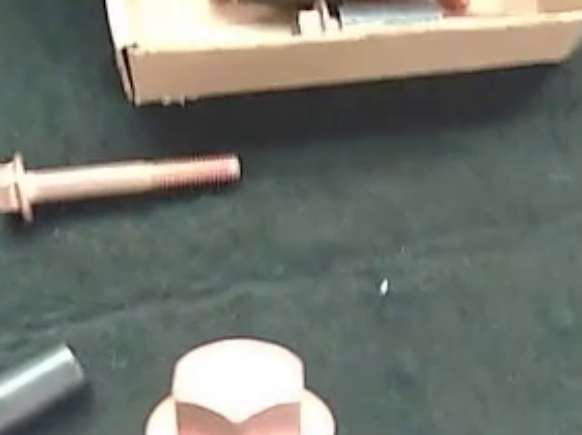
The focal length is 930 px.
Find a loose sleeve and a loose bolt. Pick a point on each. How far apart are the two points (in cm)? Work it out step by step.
Loose sleeve: at (23, 390), depth ≈ 27.2 cm
Loose bolt: at (114, 179), depth ≈ 29.0 cm
Difference in the image plane ≈ 6.8 cm
Depth difference = 29.0 − 27.2 = 1.8 cm
Total distance = √(difference in the image plane² + depth difference²) = √(6.8² + 1.8²) = 7.0 cm
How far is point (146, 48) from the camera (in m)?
0.260
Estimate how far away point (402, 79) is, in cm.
32.1
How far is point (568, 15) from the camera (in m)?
0.286
